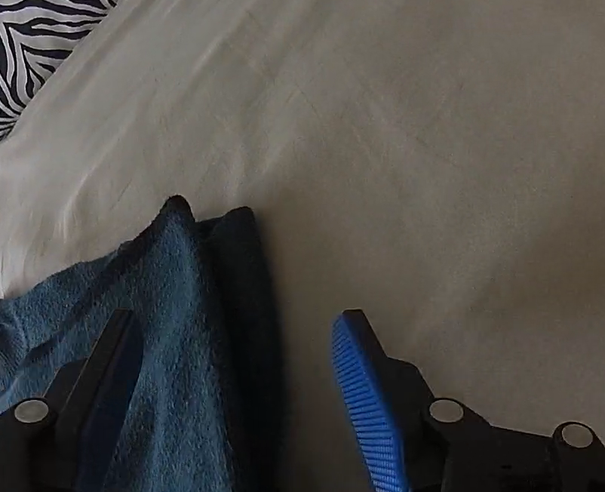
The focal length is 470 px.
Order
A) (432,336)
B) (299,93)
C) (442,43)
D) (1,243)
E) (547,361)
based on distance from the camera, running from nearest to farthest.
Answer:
(547,361), (432,336), (442,43), (299,93), (1,243)

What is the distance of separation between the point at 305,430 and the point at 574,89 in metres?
0.135

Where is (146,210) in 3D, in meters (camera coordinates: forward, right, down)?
(0.229, -0.079, -0.017)

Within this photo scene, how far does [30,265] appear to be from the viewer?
0.293 meters

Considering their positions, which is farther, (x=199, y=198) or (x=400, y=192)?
(x=199, y=198)

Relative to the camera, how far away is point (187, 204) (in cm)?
19.8

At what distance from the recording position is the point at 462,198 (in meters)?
0.137

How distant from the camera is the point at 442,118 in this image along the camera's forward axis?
15.0cm

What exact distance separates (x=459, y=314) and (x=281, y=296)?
0.210 ft

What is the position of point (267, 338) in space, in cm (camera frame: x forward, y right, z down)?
(15.5, -1.1, 3.1)

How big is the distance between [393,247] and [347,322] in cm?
4.5

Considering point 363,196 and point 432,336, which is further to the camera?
point 363,196

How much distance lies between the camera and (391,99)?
0.165 metres

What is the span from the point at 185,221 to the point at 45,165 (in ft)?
0.814

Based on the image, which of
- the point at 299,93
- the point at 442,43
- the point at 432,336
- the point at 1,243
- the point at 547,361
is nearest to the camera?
the point at 547,361

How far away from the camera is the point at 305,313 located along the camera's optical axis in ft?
0.513

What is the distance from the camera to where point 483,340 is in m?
0.119

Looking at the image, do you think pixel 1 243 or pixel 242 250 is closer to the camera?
pixel 242 250

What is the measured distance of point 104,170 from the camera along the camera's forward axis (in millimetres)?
276

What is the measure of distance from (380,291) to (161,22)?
28.9 centimetres

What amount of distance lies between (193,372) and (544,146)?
13.2 cm

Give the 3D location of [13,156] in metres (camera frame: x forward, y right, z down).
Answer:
(0.435, -0.313, -0.094)

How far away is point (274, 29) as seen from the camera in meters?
0.223
